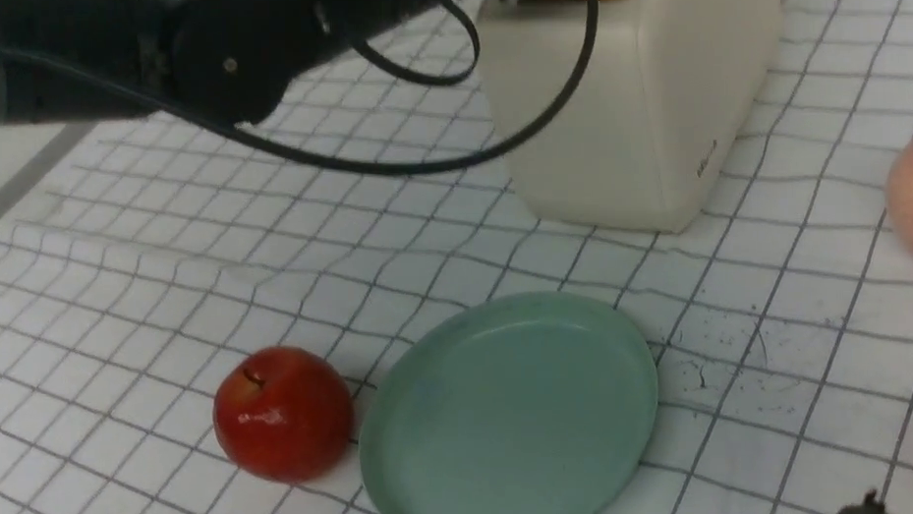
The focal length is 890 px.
The red apple is approximately three inches in width.
The red apple lies at roughly twenty-one inches from the camera.
